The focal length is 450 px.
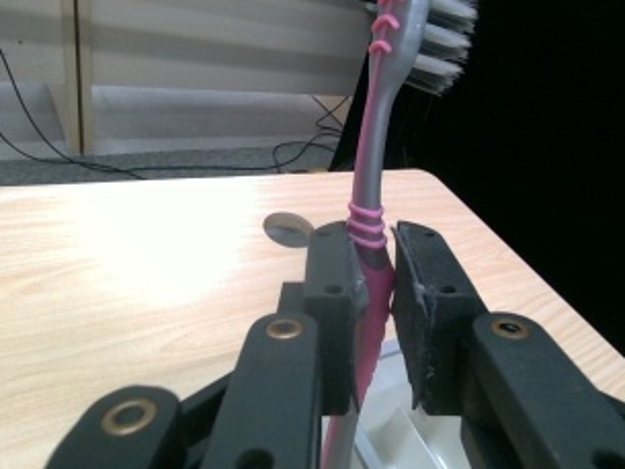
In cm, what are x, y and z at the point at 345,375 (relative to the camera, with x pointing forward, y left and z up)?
(7.9, -0.6, -2.5)

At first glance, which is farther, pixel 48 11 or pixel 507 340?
pixel 48 11

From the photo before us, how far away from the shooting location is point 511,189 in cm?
116.5

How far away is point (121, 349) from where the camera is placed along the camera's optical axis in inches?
10.89

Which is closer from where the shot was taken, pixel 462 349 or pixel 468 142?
pixel 462 349

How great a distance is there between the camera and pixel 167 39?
135.2 cm

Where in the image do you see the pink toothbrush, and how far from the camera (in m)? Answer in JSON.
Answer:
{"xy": [367, 232], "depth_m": 0.095}

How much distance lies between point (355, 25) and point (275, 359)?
1.778m

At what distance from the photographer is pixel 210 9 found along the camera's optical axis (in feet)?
4.417

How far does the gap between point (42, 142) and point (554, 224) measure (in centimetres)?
146.7

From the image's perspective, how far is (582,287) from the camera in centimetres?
102.1

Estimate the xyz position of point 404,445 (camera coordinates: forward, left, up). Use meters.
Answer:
(0.251, -0.053, -0.120)

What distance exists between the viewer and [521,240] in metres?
1.156

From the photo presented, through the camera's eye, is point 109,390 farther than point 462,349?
Yes

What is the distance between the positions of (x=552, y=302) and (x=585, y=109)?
28.62 inches

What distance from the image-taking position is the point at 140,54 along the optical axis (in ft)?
4.412

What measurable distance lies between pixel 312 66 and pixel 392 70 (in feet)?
5.587

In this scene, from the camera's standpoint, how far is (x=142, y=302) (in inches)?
12.10
